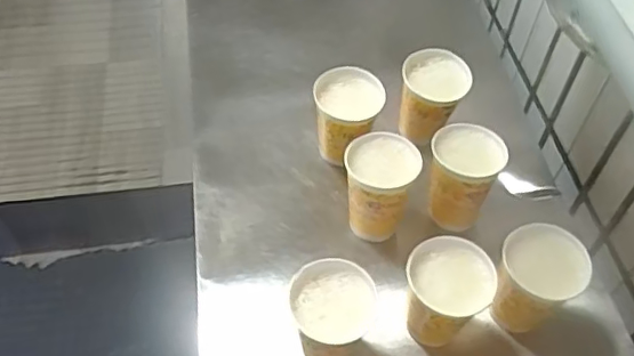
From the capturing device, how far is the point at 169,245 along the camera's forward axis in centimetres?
152.6

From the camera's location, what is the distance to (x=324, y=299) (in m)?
0.561

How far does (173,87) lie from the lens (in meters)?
1.569

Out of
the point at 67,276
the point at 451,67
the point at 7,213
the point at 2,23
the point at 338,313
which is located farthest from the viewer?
the point at 2,23

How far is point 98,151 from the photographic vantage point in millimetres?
1434

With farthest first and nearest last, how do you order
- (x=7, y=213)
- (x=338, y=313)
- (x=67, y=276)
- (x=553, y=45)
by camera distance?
(x=67, y=276)
(x=7, y=213)
(x=553, y=45)
(x=338, y=313)

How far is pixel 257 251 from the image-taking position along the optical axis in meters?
0.694

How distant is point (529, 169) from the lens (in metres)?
0.827

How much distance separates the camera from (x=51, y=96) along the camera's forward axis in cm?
153.9

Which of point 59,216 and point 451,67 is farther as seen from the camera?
point 59,216

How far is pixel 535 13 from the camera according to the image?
2.968ft

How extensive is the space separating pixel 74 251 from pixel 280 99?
3.016 ft

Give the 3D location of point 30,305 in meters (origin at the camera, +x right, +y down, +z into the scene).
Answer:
(-0.648, 0.288, 1.441)

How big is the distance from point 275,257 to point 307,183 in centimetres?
10.5

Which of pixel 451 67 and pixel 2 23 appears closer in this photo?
pixel 451 67

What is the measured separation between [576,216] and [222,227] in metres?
0.464

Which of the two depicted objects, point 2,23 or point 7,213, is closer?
point 7,213

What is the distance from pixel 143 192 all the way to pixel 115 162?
0.339ft

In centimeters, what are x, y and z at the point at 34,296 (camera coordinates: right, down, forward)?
(-64.3, 27.0, 145.4)

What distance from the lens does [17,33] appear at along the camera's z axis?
1659mm

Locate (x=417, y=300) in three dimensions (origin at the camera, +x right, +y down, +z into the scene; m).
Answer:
(0.090, 0.110, 0.570)

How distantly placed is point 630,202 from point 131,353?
1.051 m

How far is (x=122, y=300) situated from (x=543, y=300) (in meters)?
1.104
